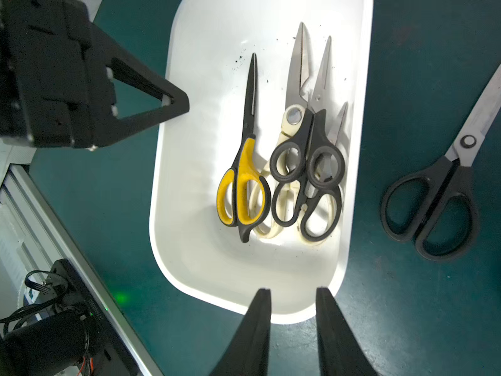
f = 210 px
> gripper has to go left to reach the scissors at x=447, y=178?
no
> How far ahead of your fingertips is the scissors at x=447, y=178, counting only the way the gripper faces, in inches? Number only.
3.6
> In the wrist-mounted camera's picture, how far above or below the tool's aim does the scissors at x=447, y=178 appear, in inches?
up by 0.7
